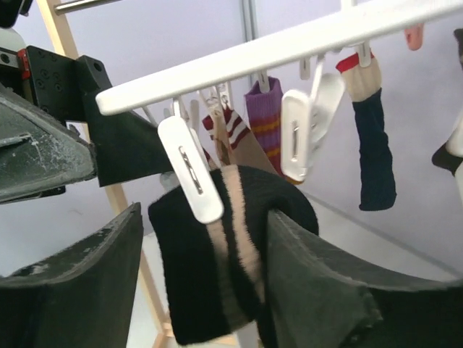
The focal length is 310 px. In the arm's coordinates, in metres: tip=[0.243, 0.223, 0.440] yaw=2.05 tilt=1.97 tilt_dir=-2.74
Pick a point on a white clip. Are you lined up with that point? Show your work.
White clip: pixel (189, 170)
Going straight down, the gripper lands at: (202, 209)
Offset right in the picture ≈ -0.001 m
Offset up in the picture ≈ -0.002 m
Picture right, in the arm's axes = (cos(yaw), sin(yaw)) = (cos(2.05), sin(2.05)) = (-0.461, 0.887)
Picture up, in the arm's axes = (-sin(yaw), cos(yaw)) = (-0.887, -0.461)
Move = offset right × picture right + offset up × picture up = -0.001 × (-0.461, 0.887) + (-0.002) × (-0.887, -0.461) = (0.002, 0.000) m
Goal = tip + move = (0.243, 0.223) + (0.002, 0.000) = (0.245, 0.223) m
Distance to move = √(0.002² + 0.000²) = 0.002 m
Lined up (within 0.02 m)? 0.002 < 0.02, so yes
